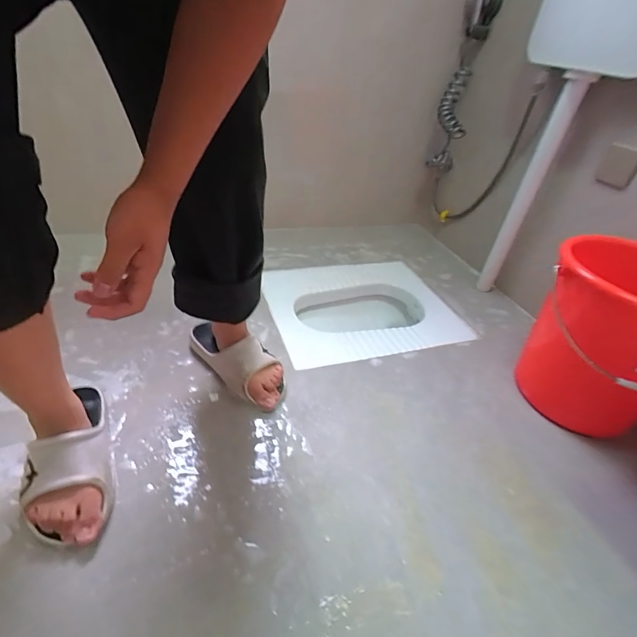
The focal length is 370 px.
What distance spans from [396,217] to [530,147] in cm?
53.4

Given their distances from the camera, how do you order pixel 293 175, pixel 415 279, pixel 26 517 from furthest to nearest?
pixel 293 175 > pixel 415 279 > pixel 26 517

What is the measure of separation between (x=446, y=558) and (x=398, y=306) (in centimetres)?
86.8

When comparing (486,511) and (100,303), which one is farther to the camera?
(486,511)

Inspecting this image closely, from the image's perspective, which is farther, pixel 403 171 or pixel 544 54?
pixel 403 171

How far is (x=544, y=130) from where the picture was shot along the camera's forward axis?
1.079 m

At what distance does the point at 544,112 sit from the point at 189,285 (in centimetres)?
109.7

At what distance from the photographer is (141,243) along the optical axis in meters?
0.376

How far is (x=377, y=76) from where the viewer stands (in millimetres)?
1496

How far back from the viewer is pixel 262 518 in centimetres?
62.3

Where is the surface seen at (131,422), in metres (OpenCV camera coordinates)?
(-0.370, 0.207, 0.737)

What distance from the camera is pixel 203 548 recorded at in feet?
1.886

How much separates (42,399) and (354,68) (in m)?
1.601

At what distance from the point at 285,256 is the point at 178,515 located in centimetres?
96.6

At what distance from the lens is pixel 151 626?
1.630 ft

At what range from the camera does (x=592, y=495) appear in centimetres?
77.4

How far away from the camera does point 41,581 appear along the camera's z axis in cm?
52.4

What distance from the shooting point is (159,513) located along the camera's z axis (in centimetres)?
61.0

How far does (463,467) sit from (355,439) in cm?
21.8

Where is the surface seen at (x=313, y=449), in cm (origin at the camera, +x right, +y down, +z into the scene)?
(-0.9, 25.4, 72.3)

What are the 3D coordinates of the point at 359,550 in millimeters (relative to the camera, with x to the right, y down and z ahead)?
(65, 370, 592)

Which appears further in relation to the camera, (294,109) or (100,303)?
(294,109)

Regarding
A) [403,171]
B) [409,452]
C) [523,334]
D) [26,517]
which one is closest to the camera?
[26,517]
